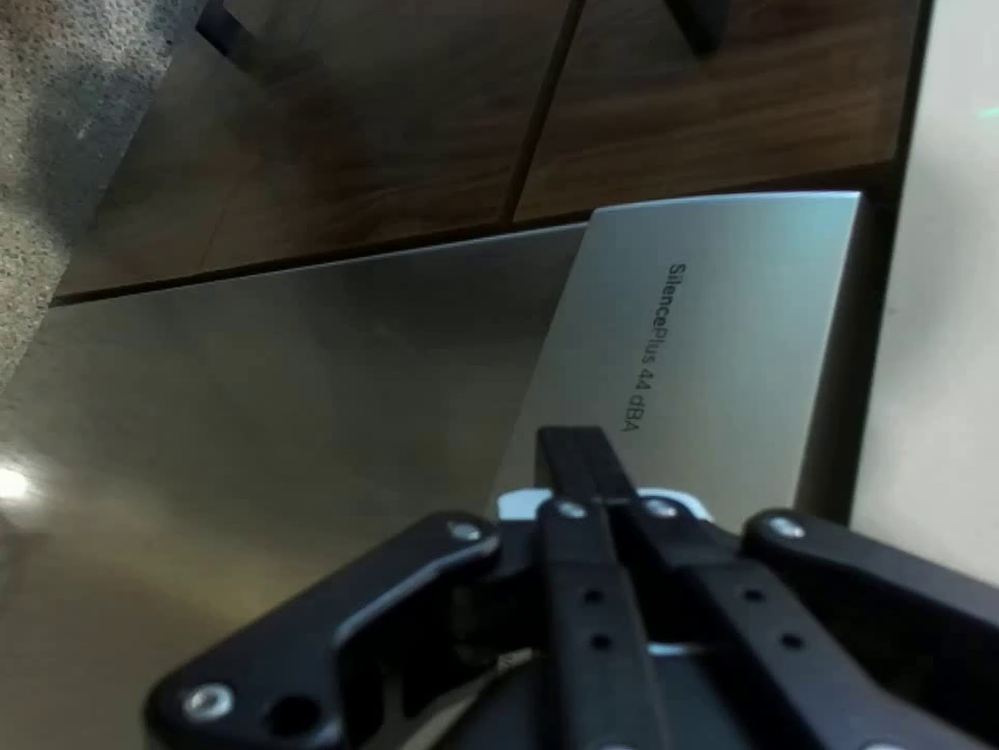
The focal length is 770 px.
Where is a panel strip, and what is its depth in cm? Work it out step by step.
Position in the image: (734, 321)
Edges: (544, 346), (827, 364)
Apparent size = √((827 − 544)² + (364 − 346)²) = 284 px
Actual size ≈ 8.9 cm
Depth = focal length × actual size / apparent size = 770 × 8.9 / 284 = 24.1 cm
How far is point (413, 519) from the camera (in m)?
0.285
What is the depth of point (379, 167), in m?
0.434
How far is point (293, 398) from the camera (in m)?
0.379
